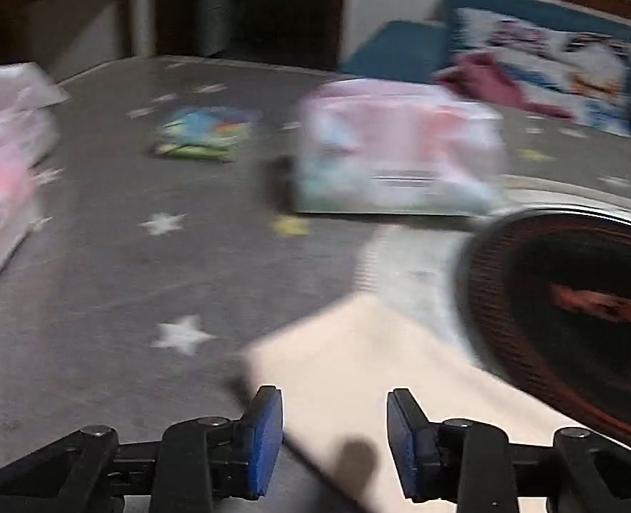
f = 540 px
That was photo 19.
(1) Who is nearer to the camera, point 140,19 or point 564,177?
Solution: Point 564,177.
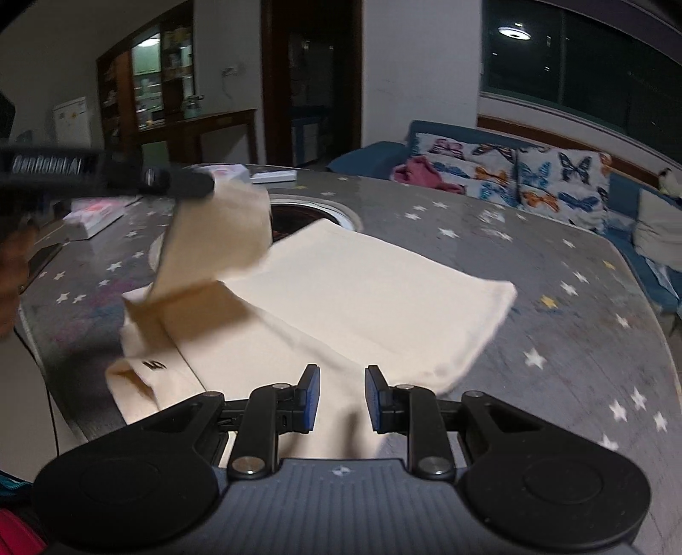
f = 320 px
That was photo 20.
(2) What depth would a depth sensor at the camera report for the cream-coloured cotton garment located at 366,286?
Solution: 0.3m.
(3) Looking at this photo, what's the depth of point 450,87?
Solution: 1.6m.
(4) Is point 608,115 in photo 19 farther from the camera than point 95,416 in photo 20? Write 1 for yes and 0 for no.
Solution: 1
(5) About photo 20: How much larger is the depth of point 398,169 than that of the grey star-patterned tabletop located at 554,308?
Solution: 1.3m.
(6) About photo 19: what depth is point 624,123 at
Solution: 1.6m.
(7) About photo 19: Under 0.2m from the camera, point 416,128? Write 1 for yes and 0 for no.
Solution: 0
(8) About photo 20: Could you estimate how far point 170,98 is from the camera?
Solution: 2.6m.
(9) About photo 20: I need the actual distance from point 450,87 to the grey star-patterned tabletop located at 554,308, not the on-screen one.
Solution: 1.9m.
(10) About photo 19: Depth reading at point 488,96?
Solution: 1.4m.
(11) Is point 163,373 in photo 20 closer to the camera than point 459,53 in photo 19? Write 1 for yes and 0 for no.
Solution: 1
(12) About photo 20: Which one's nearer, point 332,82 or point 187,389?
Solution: Point 187,389.
